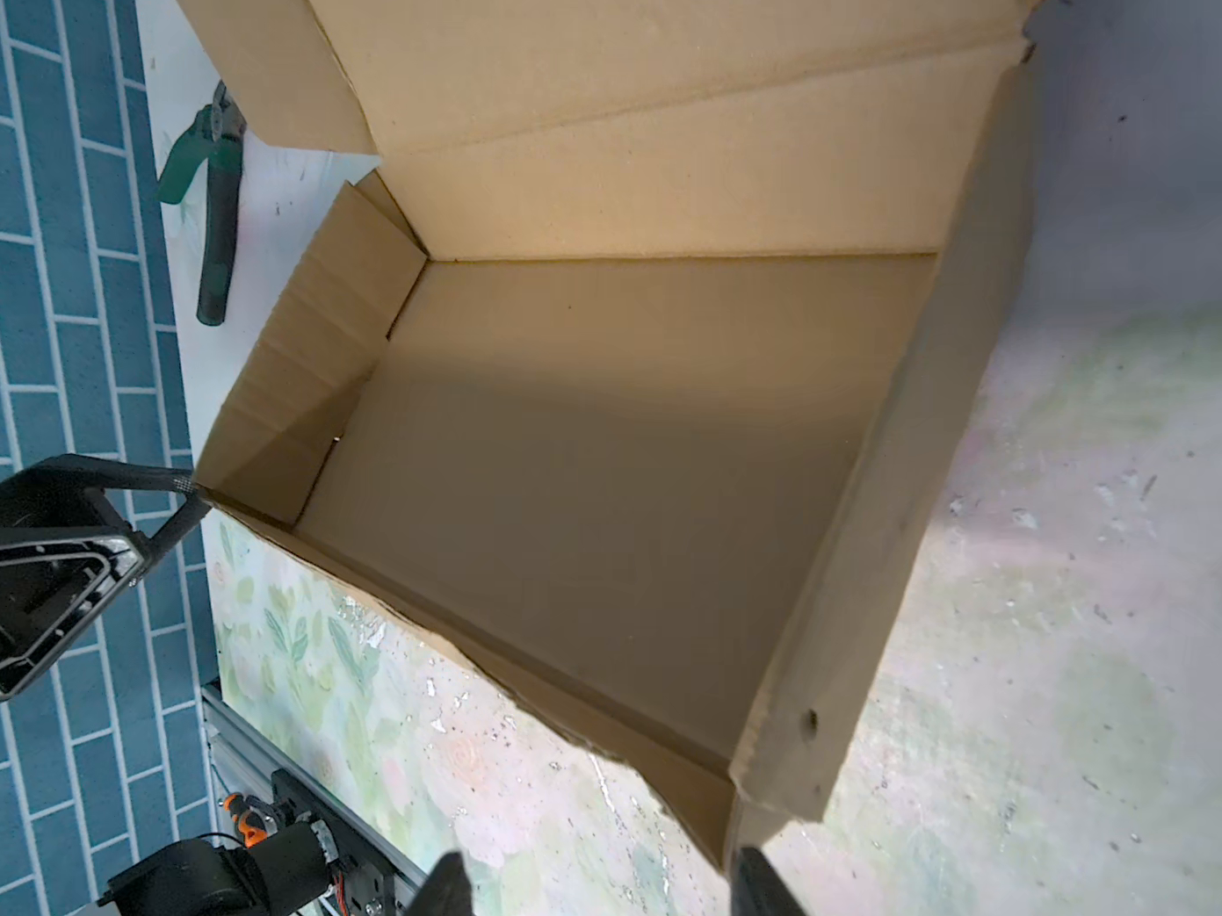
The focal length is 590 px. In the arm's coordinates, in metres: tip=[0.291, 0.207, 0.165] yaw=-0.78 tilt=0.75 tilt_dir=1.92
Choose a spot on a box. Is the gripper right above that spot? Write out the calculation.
Box: pixel (598, 409)
Going straight down, the gripper lands at: (873, 629)
Offset right in the image: about -0.085 m
Offset up in the image: about 0.072 m
Image right, in the arm's axes = (cos(yaw), sin(yaw)) = (cos(-0.78), sin(-0.78)) = (0.711, -0.703)
Image up, in the arm's axes = (-sin(yaw), cos(yaw)) = (0.703, 0.711)
Move = offset right * image right + offset up * image up = -0.085 * (0.711, -0.703) + 0.072 * (0.703, 0.711) = (-0.010, 0.111) m
Goal = tip + move = (0.291, 0.207) + (-0.010, 0.111) = (0.281, 0.318) m
Distance to move = sqrt((-0.010)^2 + 0.111^2) = 0.111 m
Lined up (within 0.02 m)? 0.111 >= 0.02, so no
